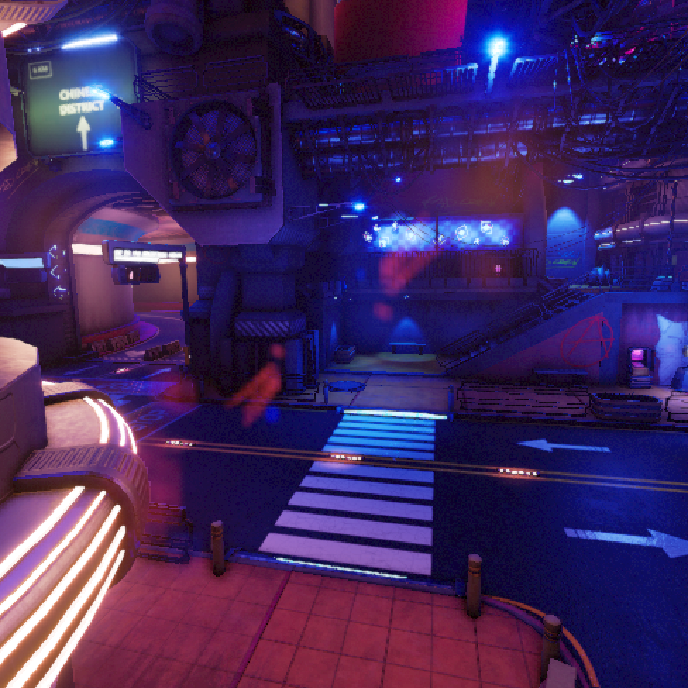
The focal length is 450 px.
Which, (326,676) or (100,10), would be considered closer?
(326,676)

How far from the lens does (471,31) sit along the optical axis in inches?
950

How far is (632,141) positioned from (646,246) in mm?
18101

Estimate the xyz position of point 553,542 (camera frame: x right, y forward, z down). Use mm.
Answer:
(4722, 10620, 4494)

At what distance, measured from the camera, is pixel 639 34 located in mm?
25286

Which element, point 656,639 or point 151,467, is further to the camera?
point 151,467

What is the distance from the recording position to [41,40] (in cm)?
2433

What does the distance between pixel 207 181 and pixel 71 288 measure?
806 inches

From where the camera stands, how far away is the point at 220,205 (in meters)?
18.0

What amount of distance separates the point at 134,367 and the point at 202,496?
1991cm

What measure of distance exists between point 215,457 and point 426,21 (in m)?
36.3

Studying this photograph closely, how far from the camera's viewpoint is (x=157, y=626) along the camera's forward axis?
774 cm

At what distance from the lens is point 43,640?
196 centimetres

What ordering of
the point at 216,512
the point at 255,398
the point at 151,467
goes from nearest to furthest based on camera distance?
the point at 216,512 < the point at 151,467 < the point at 255,398

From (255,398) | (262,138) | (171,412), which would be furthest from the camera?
(255,398)

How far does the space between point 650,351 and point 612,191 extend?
2130cm

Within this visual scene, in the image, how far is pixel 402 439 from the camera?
1682 cm

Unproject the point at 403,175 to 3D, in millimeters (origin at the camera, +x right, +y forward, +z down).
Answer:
(4773, 36793, -13781)

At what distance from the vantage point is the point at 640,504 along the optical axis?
485 inches

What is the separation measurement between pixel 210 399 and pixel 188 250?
51939 millimetres

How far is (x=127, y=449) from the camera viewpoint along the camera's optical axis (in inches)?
131

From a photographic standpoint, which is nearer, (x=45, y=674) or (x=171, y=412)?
(x=45, y=674)

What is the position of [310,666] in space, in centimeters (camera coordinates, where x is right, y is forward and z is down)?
(-53, 704, 495)
